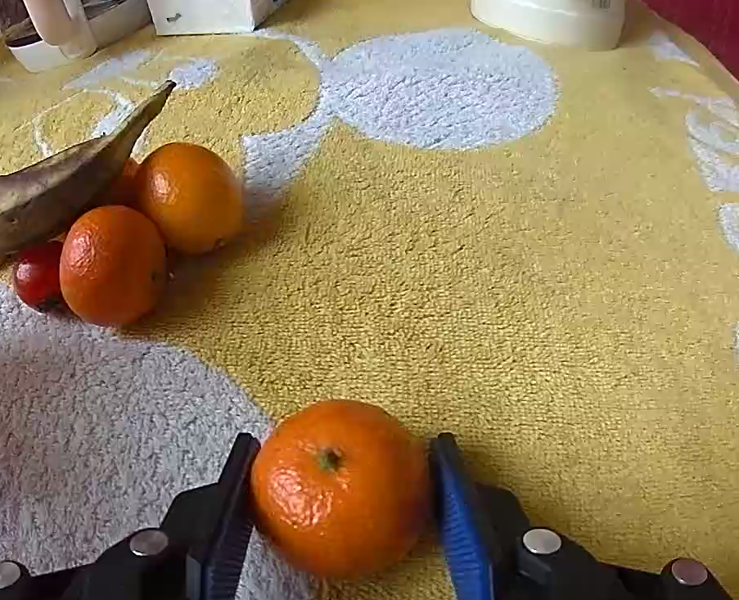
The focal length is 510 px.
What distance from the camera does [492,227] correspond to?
18.2 cm

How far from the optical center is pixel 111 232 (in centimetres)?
13.8

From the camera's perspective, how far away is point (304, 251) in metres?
0.176

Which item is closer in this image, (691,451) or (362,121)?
(691,451)

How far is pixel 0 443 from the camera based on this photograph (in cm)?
12.7

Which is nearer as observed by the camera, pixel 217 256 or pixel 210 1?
pixel 217 256

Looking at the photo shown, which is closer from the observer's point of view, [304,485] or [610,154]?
[304,485]

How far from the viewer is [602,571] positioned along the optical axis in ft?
0.220

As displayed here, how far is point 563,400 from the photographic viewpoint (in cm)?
13.6

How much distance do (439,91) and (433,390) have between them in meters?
0.175

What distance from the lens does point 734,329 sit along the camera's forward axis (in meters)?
0.150

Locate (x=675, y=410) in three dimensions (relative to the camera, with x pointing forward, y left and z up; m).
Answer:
(0.131, -0.094, -0.032)

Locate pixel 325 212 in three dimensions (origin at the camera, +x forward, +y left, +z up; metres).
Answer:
(0.190, 0.017, 0.033)

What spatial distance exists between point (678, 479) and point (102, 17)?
46.5cm

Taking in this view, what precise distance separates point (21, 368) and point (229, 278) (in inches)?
3.29

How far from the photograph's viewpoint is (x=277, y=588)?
0.104 metres

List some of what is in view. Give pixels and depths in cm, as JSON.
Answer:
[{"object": "brown banana", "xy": [36, 196], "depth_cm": 13.2}, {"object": "cherry tomato", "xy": [40, 277], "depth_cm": 14.7}, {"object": "loose orange", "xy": [339, 482], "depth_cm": 9.2}]

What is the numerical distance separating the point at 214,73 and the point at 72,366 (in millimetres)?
196
